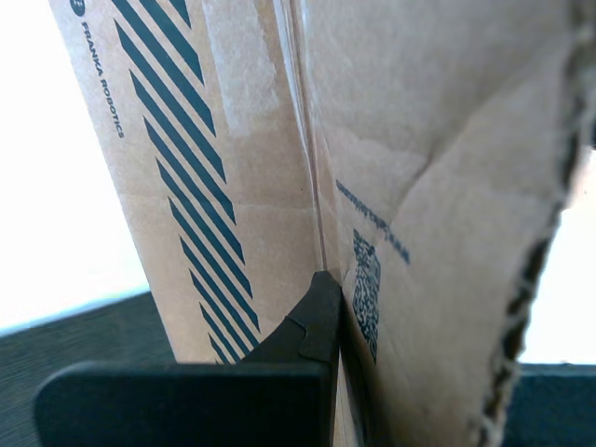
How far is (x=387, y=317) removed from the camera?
66mm

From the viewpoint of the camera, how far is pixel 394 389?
0.204ft

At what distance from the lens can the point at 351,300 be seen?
0.283ft

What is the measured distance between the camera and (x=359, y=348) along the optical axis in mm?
84

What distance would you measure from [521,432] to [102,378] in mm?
41

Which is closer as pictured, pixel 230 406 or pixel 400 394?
pixel 230 406

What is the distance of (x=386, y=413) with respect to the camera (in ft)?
0.218

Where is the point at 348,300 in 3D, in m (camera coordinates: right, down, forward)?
(0.010, 0.018, 0.089)

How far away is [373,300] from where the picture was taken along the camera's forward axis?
0.073 meters

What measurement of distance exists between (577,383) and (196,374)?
3.6cm

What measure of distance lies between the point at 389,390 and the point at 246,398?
0.038 metres

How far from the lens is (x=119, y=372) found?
1.35 inches

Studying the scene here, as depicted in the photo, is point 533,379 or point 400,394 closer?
point 533,379

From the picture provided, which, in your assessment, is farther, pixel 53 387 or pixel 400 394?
pixel 400 394

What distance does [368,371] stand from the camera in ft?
0.255

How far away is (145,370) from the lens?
1.36 inches

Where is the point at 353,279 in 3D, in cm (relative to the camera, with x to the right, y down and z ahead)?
(1.1, 1.3, 8.8)

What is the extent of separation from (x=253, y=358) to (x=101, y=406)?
2.6cm

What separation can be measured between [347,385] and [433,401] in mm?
49

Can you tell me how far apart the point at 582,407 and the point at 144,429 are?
0.142 feet

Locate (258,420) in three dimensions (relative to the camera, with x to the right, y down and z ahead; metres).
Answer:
(-0.005, 0.019, 0.036)
